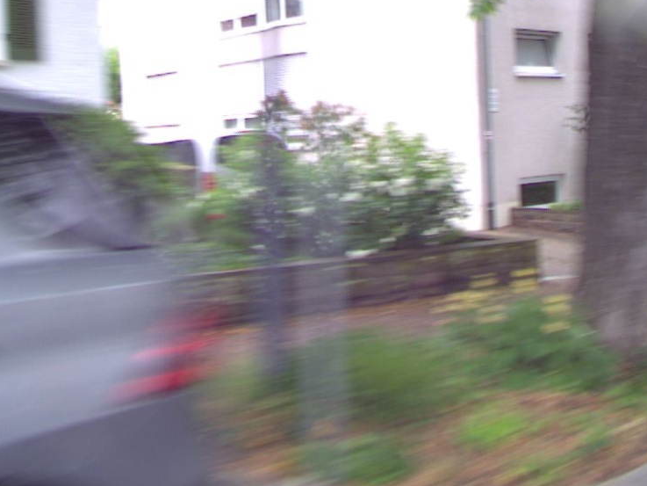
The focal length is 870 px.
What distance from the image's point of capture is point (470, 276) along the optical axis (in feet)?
32.0

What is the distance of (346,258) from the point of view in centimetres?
851

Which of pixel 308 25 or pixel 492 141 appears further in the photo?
pixel 308 25

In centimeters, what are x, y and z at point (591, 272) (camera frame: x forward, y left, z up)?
(573, -172, -17)

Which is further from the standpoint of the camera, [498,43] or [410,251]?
[498,43]

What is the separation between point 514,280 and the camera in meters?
10.3

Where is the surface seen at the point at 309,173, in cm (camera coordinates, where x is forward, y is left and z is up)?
(1044, 18, 80)

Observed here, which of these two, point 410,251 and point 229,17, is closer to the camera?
point 410,251

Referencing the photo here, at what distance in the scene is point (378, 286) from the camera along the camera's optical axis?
8.77 m

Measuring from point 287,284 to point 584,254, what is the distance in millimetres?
2980

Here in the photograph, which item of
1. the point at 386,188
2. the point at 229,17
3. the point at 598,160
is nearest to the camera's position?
the point at 598,160

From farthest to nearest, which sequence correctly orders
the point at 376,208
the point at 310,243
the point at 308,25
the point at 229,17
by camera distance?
1. the point at 229,17
2. the point at 308,25
3. the point at 310,243
4. the point at 376,208

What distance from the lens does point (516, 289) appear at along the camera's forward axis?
9.81 m

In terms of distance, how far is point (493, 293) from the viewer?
940 cm

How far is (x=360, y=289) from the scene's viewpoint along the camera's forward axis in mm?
8575

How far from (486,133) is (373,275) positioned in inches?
298

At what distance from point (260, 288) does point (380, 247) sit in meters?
1.69

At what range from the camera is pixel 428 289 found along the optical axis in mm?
9320

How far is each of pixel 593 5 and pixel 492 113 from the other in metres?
9.88

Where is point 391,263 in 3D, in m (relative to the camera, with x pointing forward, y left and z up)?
(8.92, -0.69, -0.19)

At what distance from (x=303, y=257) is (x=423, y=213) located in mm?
1867

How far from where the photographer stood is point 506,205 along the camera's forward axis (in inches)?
632

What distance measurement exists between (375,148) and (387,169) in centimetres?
142
